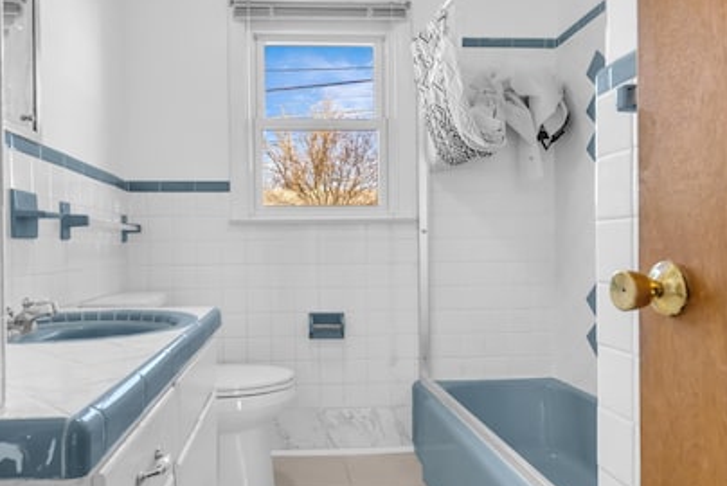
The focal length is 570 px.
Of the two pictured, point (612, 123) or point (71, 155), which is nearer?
point (612, 123)

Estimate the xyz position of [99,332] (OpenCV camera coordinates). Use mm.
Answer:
(-667, 225, 1378)

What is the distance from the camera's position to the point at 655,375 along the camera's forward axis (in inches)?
30.7

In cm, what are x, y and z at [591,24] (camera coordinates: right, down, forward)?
(97, -94, 260)

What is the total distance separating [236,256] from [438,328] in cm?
104

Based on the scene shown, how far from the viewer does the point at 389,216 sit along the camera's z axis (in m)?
2.79

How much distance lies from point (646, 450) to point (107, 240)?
82.3 inches

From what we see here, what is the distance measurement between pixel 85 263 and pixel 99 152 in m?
0.50

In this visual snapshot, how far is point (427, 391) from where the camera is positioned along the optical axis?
2.60 m

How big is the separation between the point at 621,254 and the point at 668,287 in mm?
257

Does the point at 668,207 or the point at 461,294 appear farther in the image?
the point at 461,294

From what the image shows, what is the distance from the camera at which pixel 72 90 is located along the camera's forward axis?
1.95m

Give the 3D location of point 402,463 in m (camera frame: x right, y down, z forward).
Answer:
(0.17, 1.02, 2.64)

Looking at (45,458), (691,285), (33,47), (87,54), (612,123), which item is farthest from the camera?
(87,54)

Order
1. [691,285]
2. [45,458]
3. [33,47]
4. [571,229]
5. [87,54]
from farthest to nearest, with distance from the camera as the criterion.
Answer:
[571,229]
[87,54]
[33,47]
[691,285]
[45,458]

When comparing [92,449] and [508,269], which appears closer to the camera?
[92,449]

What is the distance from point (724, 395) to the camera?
66 cm

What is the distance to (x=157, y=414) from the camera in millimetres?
856

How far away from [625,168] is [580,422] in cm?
190

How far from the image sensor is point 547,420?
2.72 m

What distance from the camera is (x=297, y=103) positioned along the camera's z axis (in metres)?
2.84

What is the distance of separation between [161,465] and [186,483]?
31 centimetres

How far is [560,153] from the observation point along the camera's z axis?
9.26 ft
